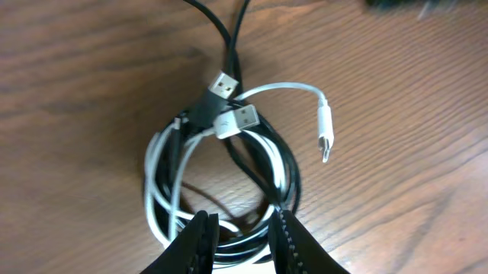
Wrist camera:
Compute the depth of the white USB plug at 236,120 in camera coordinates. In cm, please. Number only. 14.4
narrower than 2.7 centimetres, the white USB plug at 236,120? Yes.
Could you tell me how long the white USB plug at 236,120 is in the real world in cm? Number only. 2.6
